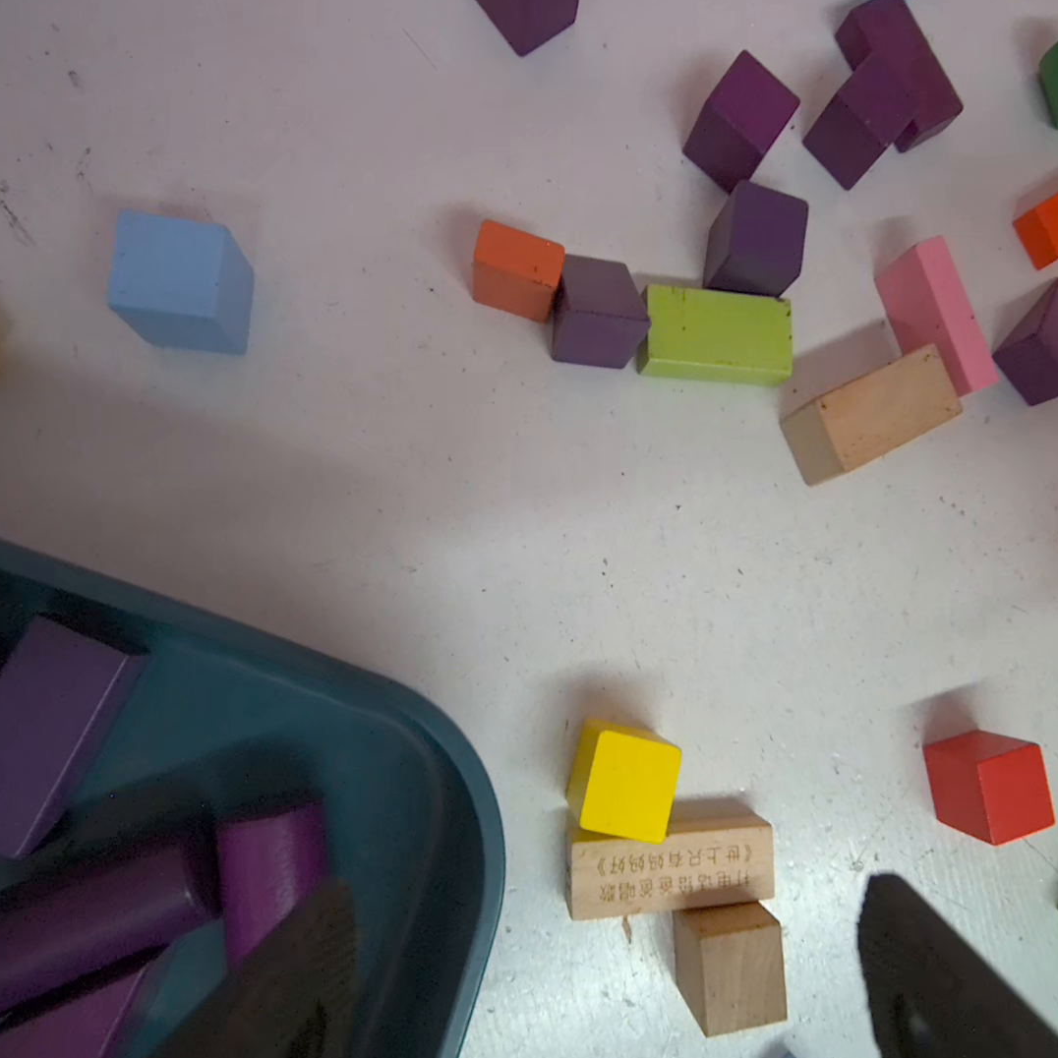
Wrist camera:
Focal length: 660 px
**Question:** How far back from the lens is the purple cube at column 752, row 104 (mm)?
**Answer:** 253 millimetres.

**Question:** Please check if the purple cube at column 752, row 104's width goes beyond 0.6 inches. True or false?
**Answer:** True.

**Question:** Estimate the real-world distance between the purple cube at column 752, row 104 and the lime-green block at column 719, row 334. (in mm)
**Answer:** 83 millimetres.

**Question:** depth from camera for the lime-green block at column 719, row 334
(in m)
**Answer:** 0.254 metres.

